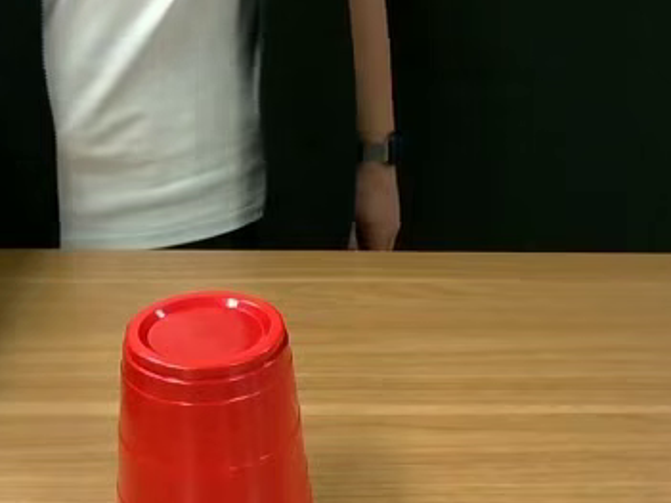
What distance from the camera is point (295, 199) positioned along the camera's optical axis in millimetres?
704

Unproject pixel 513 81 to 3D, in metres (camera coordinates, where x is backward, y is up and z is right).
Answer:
(-0.751, 0.171, 0.178)

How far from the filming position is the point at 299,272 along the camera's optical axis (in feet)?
1.992

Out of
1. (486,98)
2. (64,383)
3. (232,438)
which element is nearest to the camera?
(232,438)

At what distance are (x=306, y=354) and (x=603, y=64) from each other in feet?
1.517

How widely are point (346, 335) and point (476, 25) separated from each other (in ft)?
1.233

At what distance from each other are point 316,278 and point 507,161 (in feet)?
0.953

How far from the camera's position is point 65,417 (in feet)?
1.371

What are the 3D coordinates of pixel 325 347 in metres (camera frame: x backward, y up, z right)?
(-0.499, -0.064, -0.007)

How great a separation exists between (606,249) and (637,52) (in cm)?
23.2

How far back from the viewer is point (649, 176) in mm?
795

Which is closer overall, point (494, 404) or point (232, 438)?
point (232, 438)

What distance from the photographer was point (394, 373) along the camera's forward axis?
47.0cm

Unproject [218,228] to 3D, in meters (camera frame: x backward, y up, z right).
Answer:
(-0.698, 0.022, -0.110)

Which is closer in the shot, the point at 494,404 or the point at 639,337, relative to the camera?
the point at 494,404

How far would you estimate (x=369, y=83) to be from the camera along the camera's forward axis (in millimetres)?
718

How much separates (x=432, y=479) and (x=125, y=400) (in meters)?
0.176

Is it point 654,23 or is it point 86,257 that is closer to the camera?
point 86,257

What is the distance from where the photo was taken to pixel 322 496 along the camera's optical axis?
1.200 ft

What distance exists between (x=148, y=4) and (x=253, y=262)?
8.95 inches

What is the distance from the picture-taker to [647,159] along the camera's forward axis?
0.788m

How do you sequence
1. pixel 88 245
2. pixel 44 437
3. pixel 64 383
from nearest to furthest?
pixel 44 437
pixel 64 383
pixel 88 245

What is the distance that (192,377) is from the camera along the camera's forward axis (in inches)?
10.10
